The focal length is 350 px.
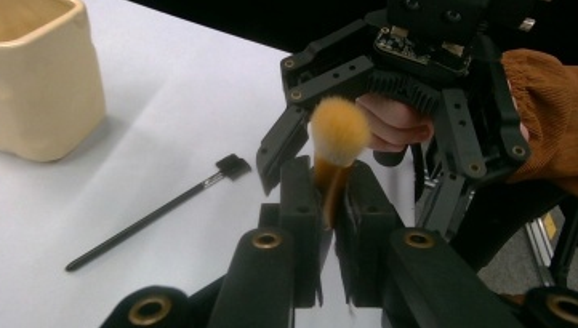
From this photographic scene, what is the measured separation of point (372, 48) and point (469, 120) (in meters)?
0.069

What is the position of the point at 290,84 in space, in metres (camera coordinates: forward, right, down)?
(0.188, 0.001, -0.043)

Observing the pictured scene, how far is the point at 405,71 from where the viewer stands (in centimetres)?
18.4

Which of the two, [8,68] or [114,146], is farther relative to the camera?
[114,146]

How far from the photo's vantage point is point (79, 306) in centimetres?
21.8

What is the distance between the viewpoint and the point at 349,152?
3.00 inches

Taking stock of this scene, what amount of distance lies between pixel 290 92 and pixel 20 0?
0.238 meters

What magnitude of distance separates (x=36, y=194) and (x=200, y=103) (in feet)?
0.565

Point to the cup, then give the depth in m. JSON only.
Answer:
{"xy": [18, 68], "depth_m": 0.212}

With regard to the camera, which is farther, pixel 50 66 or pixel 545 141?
pixel 545 141

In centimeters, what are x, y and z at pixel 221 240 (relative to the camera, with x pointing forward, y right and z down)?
(27.1, -5.2, 6.0)

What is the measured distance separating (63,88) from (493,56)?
27.9cm

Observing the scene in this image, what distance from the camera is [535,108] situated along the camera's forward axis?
265mm

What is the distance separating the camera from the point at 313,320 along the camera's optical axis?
245 millimetres

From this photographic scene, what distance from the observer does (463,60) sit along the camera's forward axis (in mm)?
175

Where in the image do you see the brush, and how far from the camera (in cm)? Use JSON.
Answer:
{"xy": [338, 132], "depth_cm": 7.3}

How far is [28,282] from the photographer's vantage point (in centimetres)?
22.0

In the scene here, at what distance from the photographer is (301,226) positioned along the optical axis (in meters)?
0.076

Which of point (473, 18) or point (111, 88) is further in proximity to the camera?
point (111, 88)
